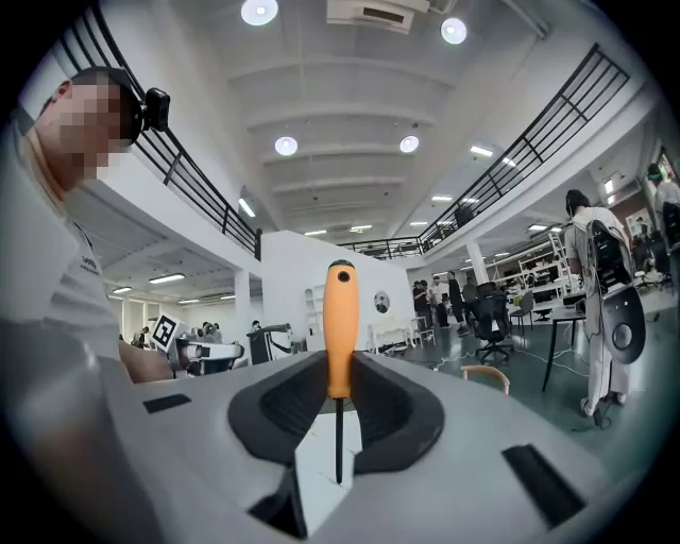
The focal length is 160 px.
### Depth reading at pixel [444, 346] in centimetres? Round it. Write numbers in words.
Two hundred ninety-three centimetres

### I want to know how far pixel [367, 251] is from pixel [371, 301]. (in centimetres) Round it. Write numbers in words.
Two hundred seventy-four centimetres

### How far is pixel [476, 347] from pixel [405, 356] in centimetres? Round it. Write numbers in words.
One hundred forty-one centimetres

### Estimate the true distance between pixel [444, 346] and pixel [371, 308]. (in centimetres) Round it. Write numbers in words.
One hundred ninety centimetres

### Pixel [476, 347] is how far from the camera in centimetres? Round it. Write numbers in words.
Two hundred thirty-one centimetres

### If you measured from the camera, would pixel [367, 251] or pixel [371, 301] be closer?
Pixel [371, 301]

